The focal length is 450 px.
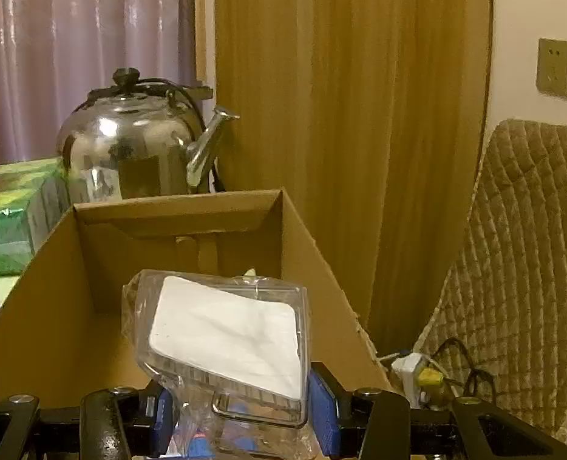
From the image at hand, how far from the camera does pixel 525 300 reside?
0.61 meters

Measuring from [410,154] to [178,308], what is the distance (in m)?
0.73

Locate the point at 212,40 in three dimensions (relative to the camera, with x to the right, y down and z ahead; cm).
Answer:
(-11.2, -31.5, 69.9)

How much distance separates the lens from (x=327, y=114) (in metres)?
0.75

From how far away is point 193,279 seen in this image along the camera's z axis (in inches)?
6.30

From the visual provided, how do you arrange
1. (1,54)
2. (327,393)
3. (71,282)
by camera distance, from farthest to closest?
(1,54)
(71,282)
(327,393)

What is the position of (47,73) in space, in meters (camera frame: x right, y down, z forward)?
(-0.809, -0.566, 1.374)

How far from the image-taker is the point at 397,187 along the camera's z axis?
0.83 m

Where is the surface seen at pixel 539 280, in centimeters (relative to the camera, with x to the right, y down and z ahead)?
(37.3, 6.6, 58.2)

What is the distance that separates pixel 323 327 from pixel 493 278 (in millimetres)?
499

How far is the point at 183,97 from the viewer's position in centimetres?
59.1

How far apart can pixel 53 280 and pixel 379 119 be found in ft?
1.99

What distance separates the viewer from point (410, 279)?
92.6 centimetres

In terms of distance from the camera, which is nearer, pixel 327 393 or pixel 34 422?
pixel 34 422

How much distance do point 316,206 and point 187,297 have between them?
26.42 inches

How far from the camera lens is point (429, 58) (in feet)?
2.43

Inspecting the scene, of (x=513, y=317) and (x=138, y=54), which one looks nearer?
(x=513, y=317)

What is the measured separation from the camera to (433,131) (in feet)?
2.62

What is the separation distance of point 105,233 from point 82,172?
200 mm

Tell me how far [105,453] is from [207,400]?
60 millimetres

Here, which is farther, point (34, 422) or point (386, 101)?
point (386, 101)

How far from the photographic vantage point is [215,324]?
0.474ft

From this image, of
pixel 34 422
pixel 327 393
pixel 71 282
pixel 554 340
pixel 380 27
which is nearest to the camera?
pixel 34 422
